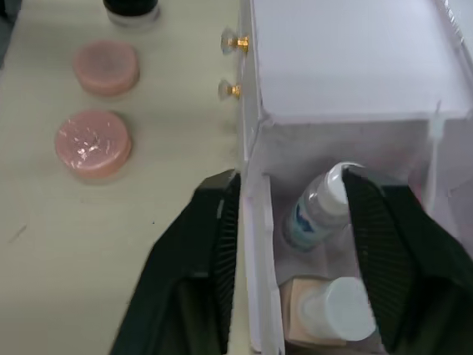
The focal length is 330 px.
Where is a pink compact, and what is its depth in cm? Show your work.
Position in the image: (93, 144)
Edge pixels: (69, 168), (119, 117)
Apparent size = √((119 - 69)² + (168 - 117)²) = 71 px
Actual size ≈ 5.4 cm
Depth = focal length × actual size / apparent size = 330 × 5.4 / 71 = 25.1 cm
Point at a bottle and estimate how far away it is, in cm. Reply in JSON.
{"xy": [321, 213], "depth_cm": 16.3}
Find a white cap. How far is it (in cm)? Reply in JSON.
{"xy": [330, 192], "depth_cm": 15.0}
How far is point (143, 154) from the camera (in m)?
0.267
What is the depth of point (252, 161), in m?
0.187
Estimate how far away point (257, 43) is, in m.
0.181
